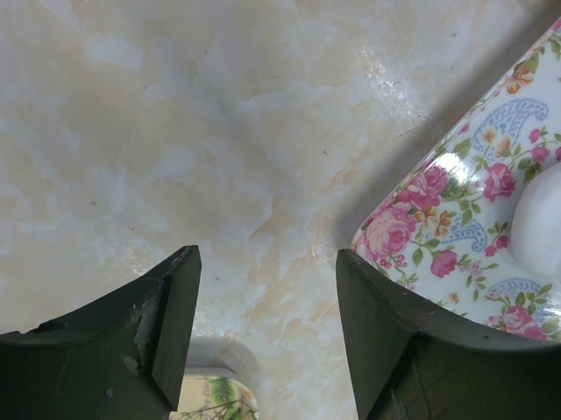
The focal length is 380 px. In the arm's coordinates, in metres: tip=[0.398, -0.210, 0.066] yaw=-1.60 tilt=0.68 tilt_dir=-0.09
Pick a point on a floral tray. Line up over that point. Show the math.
Floral tray: at (549, 117)
Going straight down, the gripper lands at: (260, 230)
Gap right in the image ≈ 0.146 m
Gap up in the image ≈ 0.058 m
Image right, in the arm's axes = (cos(yaw), sin(yaw)) = (cos(-1.60), sin(-1.60)) = (-0.029, -1.000)
Image up, in the arm's axes = (-sin(yaw), cos(yaw)) = (1.000, -0.029)
Move = gap right * image right + gap up * image up = 0.146 * (-0.029, -1.000) + 0.058 * (1.000, -0.029) = (0.054, -0.148) m
Target = tip + move = (0.398, -0.210) + (0.054, -0.148) = (0.452, -0.358) m
Length of the move = sqrt(0.054^2 + (-0.148)^2) = 0.158 m
Lined up before the move (within 0.02 m)? 0.158 >= 0.02, so no
